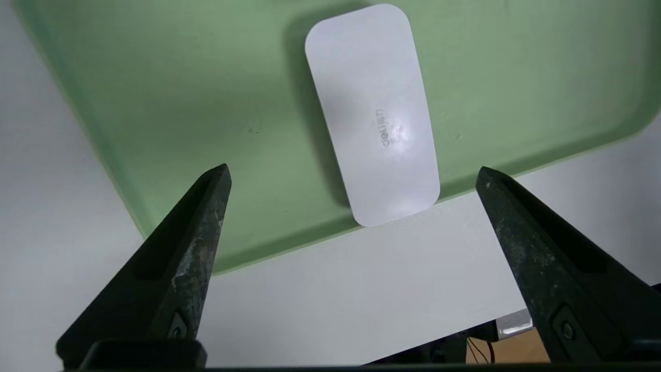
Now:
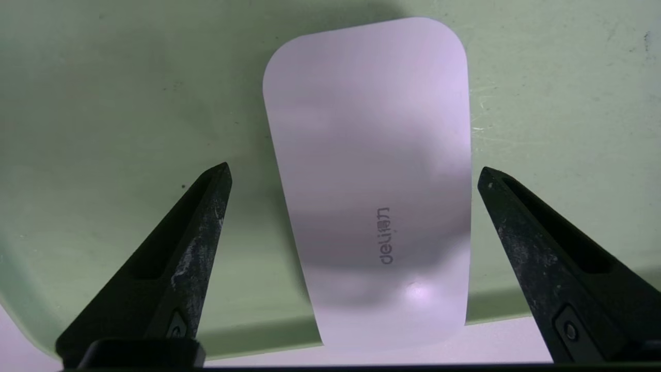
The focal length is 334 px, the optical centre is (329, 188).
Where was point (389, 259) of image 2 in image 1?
[387, 142]
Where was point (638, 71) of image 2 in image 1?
[505, 24]
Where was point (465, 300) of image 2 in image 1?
[437, 173]
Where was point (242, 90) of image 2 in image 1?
[285, 63]
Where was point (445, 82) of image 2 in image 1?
[400, 35]
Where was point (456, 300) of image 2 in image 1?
[431, 169]
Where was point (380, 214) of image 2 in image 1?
[377, 113]
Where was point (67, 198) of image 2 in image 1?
[177, 149]
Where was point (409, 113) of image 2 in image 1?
[384, 54]
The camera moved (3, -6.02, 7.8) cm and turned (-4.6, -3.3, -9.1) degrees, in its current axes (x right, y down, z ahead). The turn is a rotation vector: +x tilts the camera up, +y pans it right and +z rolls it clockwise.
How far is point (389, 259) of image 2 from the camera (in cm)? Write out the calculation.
Match in image 1: (387, 142)
Lens distortion: small
With the camera's turn undone = (387, 142) rotated by (4.6, 3.3, 9.1) degrees = (417, 125)
Disparity in y = 125 - 259 = -134 px
Pixels from centre = 125 - 188 = -63 px
Depth = (focal length × move down - pixels from centre × move ahead) / disparity = (334 × (-6.02) - (-63) × 7.8) / (-134) = (-2010.68 - (-491.4)) / (-134) = -1519.28 / (-134) = 11.3 cm
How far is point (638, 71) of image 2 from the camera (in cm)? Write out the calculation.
Match in image 1: (505, 24)
Lens distortion: small
With the camera's turn undone = (505, 24) rotated by (4.6, 3.3, 9.1) degrees = (567, 17)
Disparity in x = 567 - 638 = -71 px
Pixels from centre = 567 - 329 = 238 px
Depth = (focal length × move right - pixels from centre × move ahead) / disparity = (334 × 3 - 238 × 7.8) / (-71) = (1002 - 1856.4) / (-71) = -854.4 / (-71) = 12.0 cm
